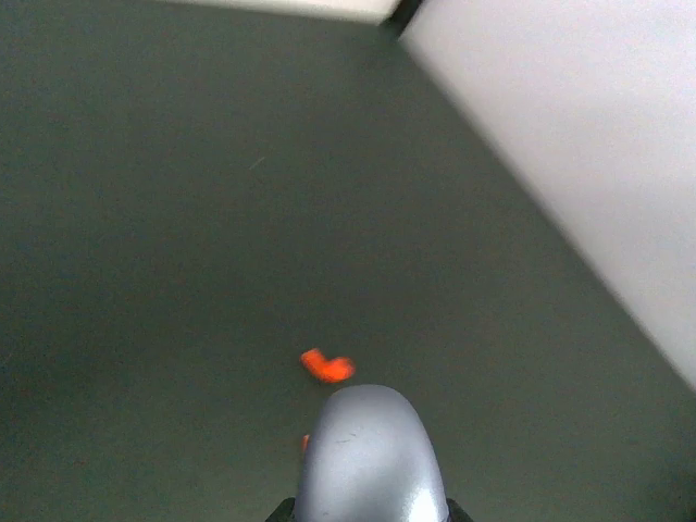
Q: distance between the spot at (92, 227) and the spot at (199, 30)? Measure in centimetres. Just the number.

27.5

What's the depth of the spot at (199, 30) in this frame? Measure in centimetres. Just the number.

48.7

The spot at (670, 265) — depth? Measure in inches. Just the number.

23.3

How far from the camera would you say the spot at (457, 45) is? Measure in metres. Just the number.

0.705

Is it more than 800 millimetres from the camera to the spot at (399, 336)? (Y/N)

N

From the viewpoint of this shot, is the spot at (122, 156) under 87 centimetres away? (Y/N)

Y

